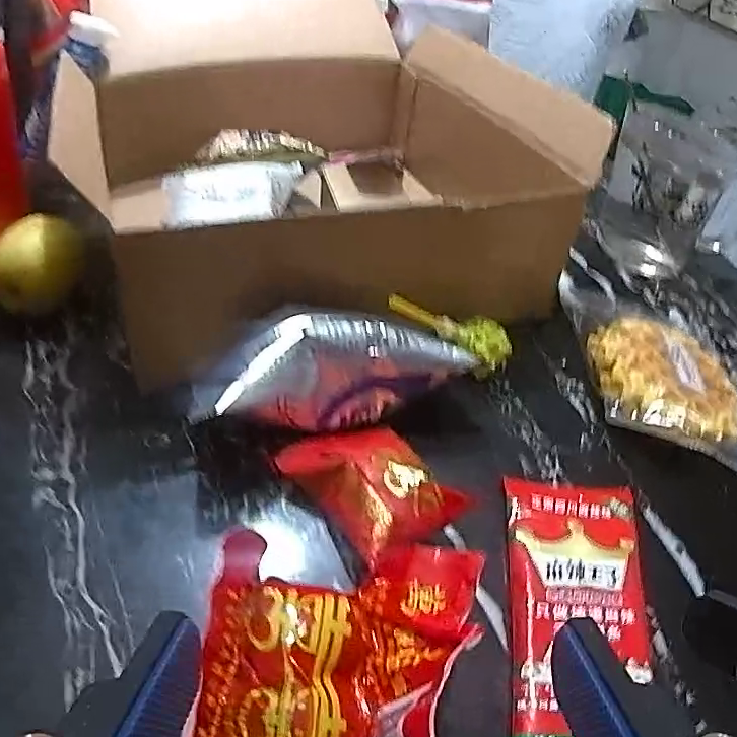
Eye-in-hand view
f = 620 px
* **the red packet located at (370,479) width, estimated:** 4.0 cm
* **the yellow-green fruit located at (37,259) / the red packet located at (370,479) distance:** 20.7 cm
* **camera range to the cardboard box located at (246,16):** 37.4 cm
